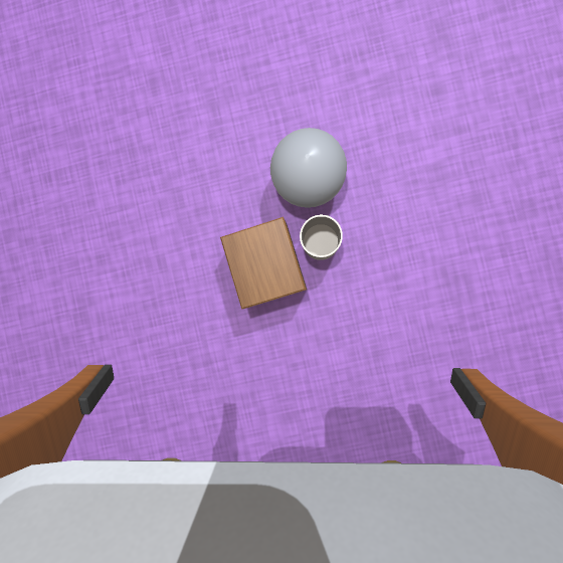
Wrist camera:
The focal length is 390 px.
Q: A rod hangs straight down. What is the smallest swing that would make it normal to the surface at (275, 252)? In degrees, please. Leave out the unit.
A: 0
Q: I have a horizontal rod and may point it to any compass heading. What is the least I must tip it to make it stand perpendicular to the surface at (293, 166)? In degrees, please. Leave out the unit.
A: 66
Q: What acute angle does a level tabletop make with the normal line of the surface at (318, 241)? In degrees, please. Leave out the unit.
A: 90
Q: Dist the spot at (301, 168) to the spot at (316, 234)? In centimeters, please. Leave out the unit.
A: 7
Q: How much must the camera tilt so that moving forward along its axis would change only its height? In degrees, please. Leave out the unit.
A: 5
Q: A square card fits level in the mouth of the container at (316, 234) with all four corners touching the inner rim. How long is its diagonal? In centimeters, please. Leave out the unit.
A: 3
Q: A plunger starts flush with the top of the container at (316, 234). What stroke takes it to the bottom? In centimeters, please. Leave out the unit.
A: 3
